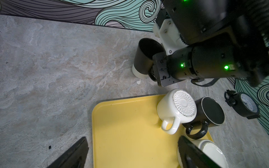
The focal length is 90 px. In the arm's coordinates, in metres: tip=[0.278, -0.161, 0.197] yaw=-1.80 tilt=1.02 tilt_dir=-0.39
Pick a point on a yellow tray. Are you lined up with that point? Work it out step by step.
Yellow tray: at (131, 131)
Spot straight below the gripper: (114, 145)
Error right in the image: about 0.047 m
Error up in the image: about 0.032 m
Image right, in the arm's axes = (cos(yaw), sin(yaw)) = (cos(-1.80), sin(-1.80)) = (-0.227, -0.974)
Image up, in the arm's axes = (-sin(yaw), cos(yaw)) = (0.974, -0.227)
Move = error right * image right + error up * image up = 0.047 * (-0.227, -0.974) + 0.032 * (0.974, -0.227) = (0.020, -0.053) m
New position = tip + move = (0.278, -0.161) + (0.020, -0.053) = (0.298, -0.214) m
Distance to move = sqrt(0.020^2 + (-0.053)^2) = 0.057 m
Lined up (within 0.02 m)? 0.057 >= 0.02, so no
